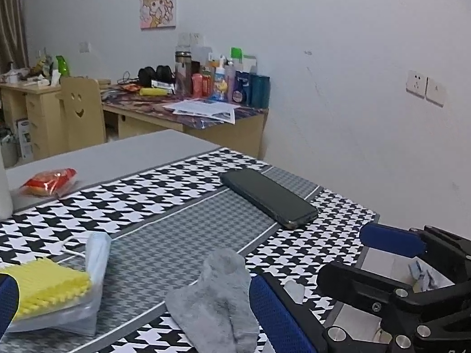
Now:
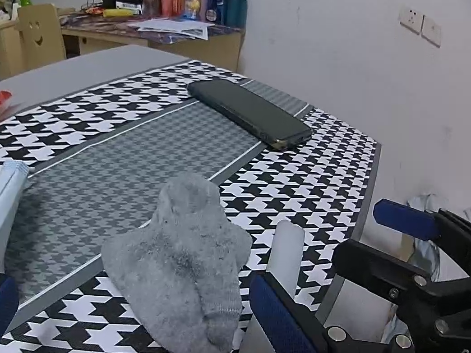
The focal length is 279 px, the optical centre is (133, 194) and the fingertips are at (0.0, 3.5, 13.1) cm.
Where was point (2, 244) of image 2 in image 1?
[100, 290]
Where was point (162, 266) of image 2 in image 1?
[208, 307]
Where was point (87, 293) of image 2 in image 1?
[154, 327]
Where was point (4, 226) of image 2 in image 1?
[103, 278]
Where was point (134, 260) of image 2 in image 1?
[189, 304]
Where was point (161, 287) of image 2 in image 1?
[207, 321]
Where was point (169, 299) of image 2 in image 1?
[212, 329]
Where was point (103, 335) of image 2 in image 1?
out of view
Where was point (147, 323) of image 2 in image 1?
[197, 345]
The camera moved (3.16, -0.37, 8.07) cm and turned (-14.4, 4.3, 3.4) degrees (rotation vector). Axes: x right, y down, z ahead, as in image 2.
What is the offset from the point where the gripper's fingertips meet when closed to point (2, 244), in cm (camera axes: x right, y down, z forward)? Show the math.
In image 1: (100, 290)
Lens distortion: too large to triangulate
Estimated depth: about 13.6 cm
Right of the camera: about -7.1 cm
Down from the camera: about 2.7 cm
From the fingertips = (right, down, depth) - fingertips = (-7.1, 2.7, 13.6) - (0.0, 3.5, 13.1) = (-7.1, -0.8, 0.5) cm
Between the fingers? no
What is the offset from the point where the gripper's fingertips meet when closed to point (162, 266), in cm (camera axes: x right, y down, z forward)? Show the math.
In image 1: (208, 307)
Lens distortion: too large to triangulate
Estimated depth: about 13.6 cm
Right of the camera = (x - centre x) * depth / focal length = (162 - 133) * 13.6 / 279 = 1.4 cm
Down from the camera = (y - centre y) * depth / focal length = (266 - 194) * 13.6 / 279 = 3.5 cm
From the fingertips = (right, down, depth) - fingertips = (1.4, 3.5, 13.6) - (0.0, 3.5, 13.1) = (1.4, 0.0, 0.5) cm
Between the fingers? yes
